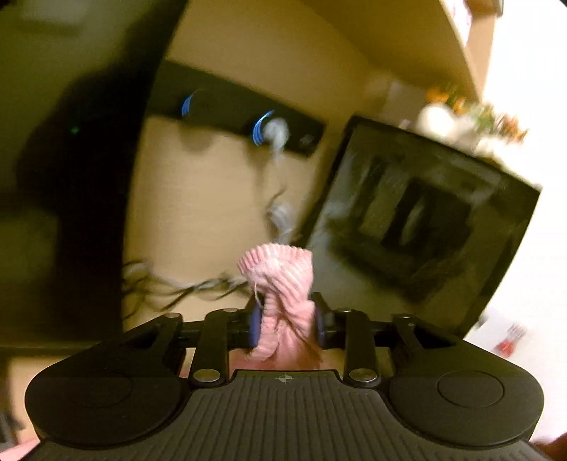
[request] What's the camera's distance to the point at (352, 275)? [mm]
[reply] About 491 millimetres.
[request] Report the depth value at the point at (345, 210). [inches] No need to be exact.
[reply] About 20 inches.
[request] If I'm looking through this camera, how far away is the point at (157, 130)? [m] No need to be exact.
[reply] About 0.36 metres.
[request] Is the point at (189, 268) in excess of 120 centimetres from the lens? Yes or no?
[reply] No.
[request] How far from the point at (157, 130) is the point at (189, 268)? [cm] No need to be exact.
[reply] About 27 centimetres.
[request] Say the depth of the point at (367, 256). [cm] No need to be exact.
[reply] About 47 centimetres.
